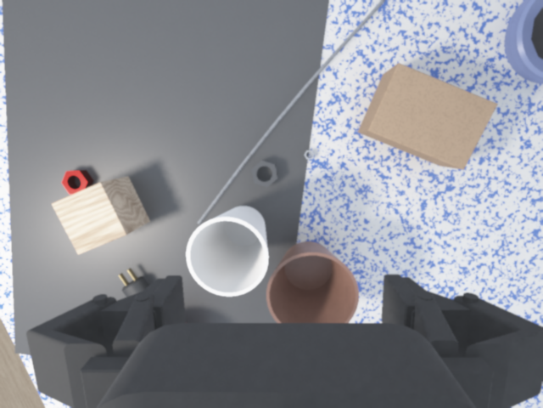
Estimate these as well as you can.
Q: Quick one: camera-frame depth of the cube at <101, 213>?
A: I'd estimate 32.5cm.
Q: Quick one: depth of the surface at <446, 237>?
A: I'd estimate 36.8cm.
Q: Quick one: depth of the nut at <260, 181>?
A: I'd estimate 35.3cm.
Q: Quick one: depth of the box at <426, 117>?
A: I'd estimate 29.7cm.
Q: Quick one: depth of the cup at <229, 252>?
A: I'd estimate 35.4cm.
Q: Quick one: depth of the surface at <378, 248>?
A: I'd estimate 37.4cm.
